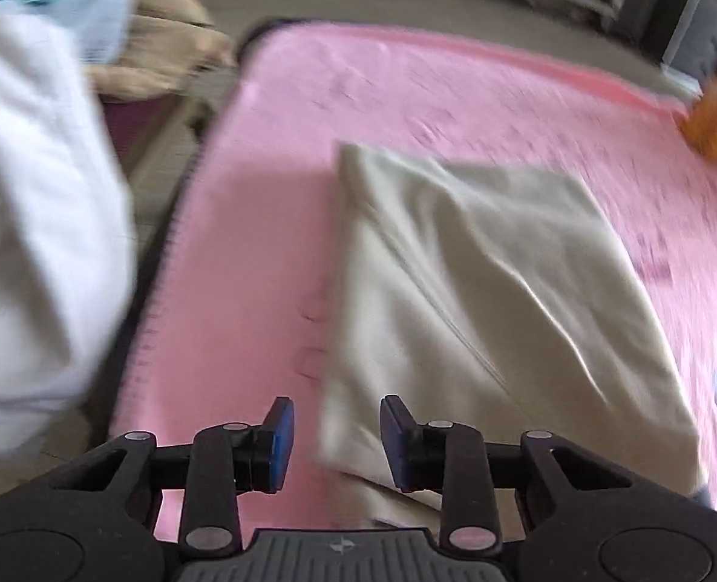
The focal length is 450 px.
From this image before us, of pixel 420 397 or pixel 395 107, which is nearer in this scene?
pixel 420 397

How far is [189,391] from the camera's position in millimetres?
224

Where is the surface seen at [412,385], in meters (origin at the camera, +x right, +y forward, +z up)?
(0.024, 0.194, -0.041)

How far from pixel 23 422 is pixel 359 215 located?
23.4cm

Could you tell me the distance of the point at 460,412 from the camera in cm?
18.9

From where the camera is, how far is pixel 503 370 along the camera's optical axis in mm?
199

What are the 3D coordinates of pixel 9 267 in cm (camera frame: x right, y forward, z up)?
(-17.5, 17.8, 1.3)

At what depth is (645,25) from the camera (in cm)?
176.0

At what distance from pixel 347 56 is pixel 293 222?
276 millimetres

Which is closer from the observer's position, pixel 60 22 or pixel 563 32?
pixel 60 22

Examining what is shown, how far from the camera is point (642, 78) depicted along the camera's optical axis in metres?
1.59

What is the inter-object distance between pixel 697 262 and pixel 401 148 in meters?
0.30

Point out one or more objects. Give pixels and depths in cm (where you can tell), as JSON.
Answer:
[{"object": "folded cream garment", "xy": [486, 285]}, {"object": "pink blanket", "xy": [280, 164], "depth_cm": 34.1}]

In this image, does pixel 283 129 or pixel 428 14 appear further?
pixel 428 14

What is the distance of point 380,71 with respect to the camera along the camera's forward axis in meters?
0.45

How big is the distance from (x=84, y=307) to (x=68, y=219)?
0.05 m

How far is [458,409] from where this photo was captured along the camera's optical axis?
19.0 cm

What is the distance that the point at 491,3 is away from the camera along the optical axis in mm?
1832
